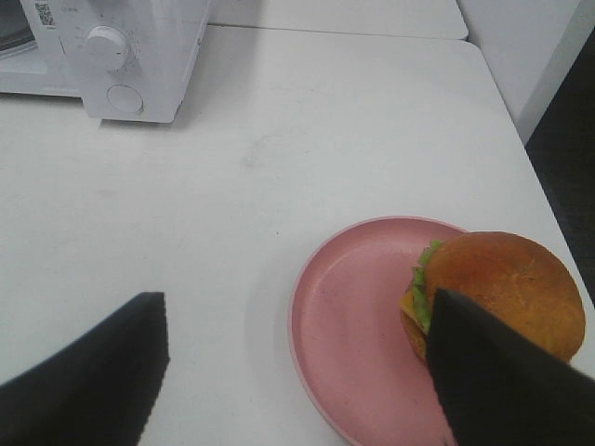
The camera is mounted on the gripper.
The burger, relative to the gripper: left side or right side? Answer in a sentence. Relative to the gripper, the burger is on the right.
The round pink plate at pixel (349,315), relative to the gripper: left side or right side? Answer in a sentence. Relative to the gripper, the round pink plate is on the right.
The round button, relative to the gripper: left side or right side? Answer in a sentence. Relative to the gripper, the round button is on the left.
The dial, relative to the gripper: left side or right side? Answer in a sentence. Relative to the gripper, the dial is on the left.
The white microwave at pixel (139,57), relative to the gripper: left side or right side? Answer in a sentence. Relative to the gripper, the white microwave is on the left.
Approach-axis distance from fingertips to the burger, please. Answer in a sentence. The burger lies ahead of the gripper tips, along the gripper axis, by 12.9 centimetres.
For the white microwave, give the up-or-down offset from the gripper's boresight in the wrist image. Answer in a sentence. The gripper's vertical error to the white microwave, expressed in its own frame, is 4.5 centimetres up.
